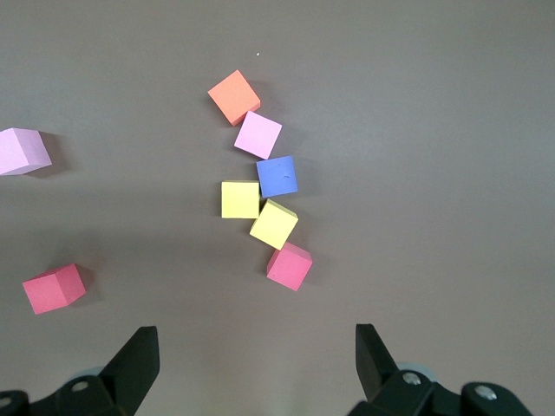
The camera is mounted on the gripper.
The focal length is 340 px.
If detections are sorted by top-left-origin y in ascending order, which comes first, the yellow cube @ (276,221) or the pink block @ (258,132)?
the pink block
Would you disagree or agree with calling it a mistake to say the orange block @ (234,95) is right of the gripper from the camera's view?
agree
